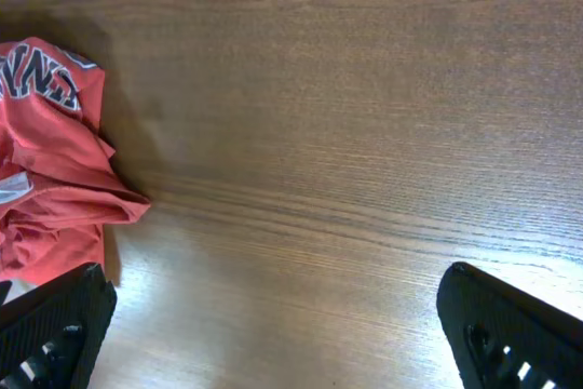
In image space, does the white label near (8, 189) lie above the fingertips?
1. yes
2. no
1
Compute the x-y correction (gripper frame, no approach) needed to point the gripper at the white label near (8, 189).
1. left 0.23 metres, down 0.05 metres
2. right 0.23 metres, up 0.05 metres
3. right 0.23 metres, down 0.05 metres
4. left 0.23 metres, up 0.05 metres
1
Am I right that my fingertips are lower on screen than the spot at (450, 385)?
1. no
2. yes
1
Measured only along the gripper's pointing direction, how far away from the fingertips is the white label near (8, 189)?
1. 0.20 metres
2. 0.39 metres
1
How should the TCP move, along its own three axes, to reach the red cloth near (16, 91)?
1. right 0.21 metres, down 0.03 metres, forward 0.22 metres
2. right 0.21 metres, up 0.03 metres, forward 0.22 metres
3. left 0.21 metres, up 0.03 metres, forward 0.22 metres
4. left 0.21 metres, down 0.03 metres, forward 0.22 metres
3
